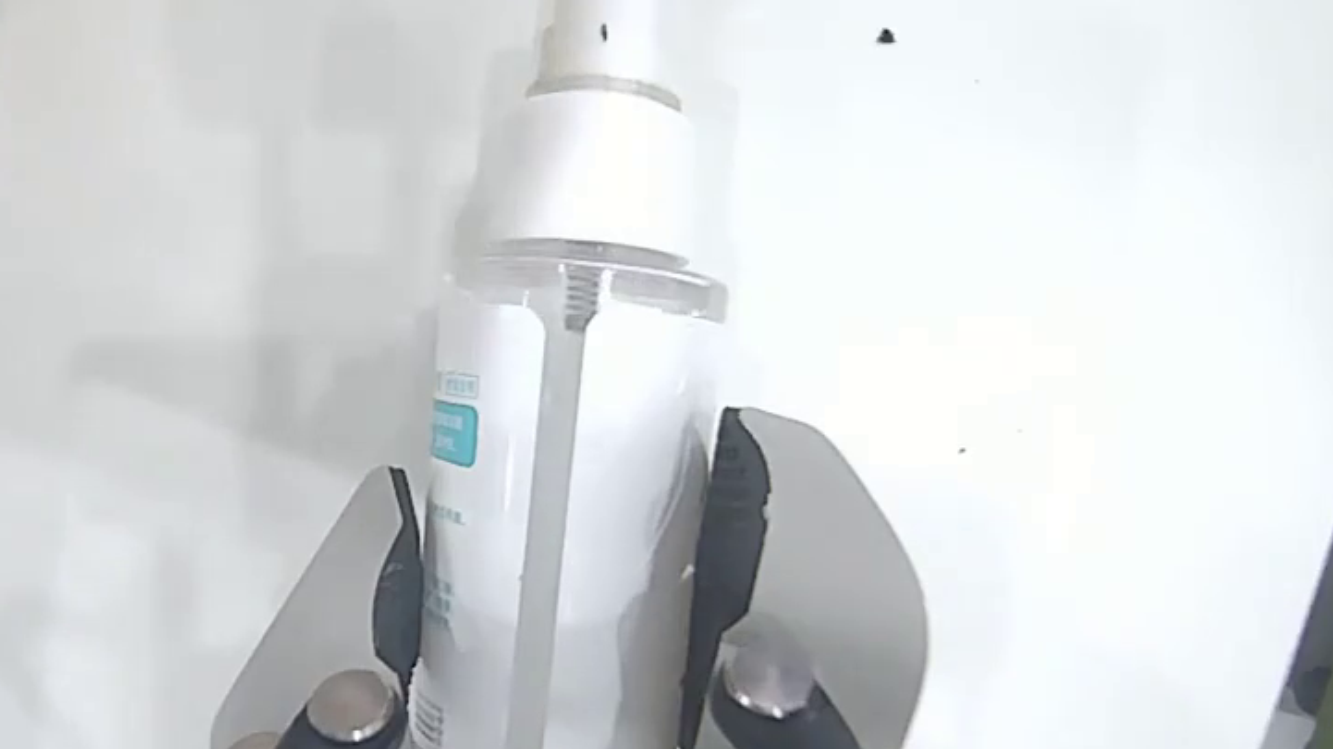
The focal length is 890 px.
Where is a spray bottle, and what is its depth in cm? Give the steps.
Location: (574, 411)
Opposite edges: (434, 413), (706, 440)
Size in the image = √((706 - 434)² + (440 - 413)²) = 273 px
Actual size ≈ 3.4 cm
Distance from the camera = focal length · actual size / size in the image = 890 · 3.4 / 273 = 11.1 cm
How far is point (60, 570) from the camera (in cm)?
16.5
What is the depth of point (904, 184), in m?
0.156
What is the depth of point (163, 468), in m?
0.167
